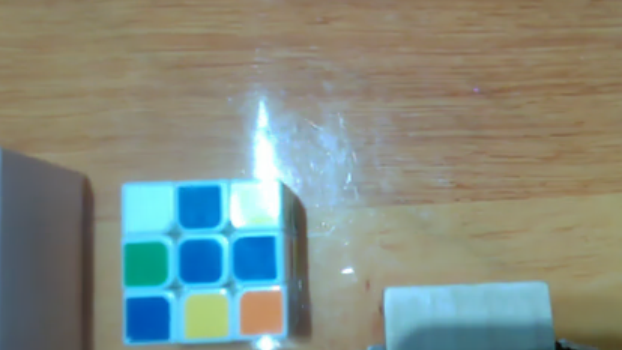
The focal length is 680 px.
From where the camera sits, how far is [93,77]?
0.303 meters

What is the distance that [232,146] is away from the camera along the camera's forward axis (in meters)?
0.296

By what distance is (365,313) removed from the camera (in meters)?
0.282

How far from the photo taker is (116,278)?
291 mm

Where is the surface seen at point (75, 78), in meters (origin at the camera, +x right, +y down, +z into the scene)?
(-0.101, -0.041, 0.304)

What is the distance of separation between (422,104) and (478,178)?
0.130ft

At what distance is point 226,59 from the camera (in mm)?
301

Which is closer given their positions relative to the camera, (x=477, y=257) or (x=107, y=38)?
(x=477, y=257)

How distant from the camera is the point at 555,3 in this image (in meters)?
0.295

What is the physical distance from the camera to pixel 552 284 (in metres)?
0.279

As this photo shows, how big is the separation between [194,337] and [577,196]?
0.168 m

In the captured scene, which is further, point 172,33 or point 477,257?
point 172,33

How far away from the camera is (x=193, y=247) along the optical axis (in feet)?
0.766

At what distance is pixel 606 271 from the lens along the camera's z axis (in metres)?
0.279

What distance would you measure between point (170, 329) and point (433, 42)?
0.163m

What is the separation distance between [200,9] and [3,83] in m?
0.091

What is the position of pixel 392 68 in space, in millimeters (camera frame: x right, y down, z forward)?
(36, -46, 296)

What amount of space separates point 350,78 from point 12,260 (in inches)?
5.92

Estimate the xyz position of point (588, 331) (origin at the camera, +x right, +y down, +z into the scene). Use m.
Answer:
(0.115, 0.065, 0.276)
